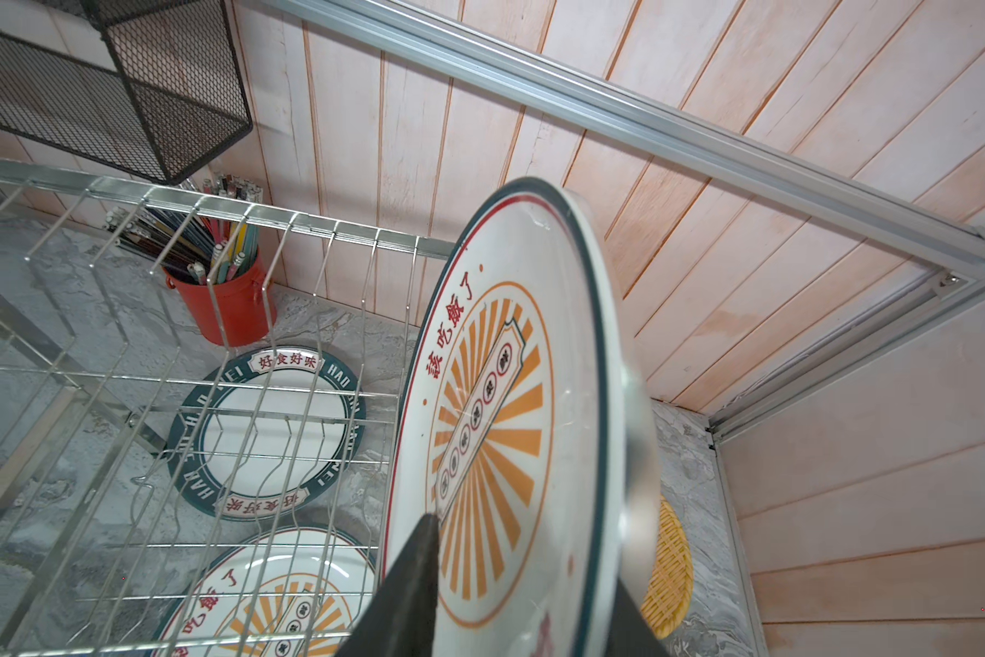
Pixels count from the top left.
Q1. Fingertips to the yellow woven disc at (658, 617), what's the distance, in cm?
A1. It measures 4.3 centimeters.

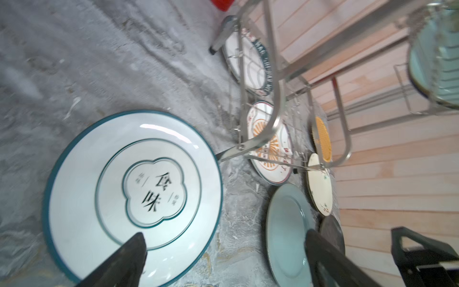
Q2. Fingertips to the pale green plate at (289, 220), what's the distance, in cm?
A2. It measures 36.2 centimeters.

